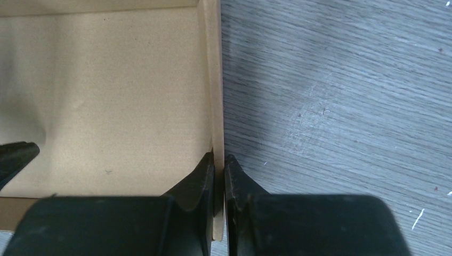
Need to move the gripper away from the cardboard box at (112, 85) — which way sideways should it go?
Answer: right
Is the small white scratch at (421, 213) over to the left of my hand?
Answer: no
To get to the cardboard box at (112, 85), does the small white scratch at (421, 213) need to travel up or down in the frame?
Answer: up
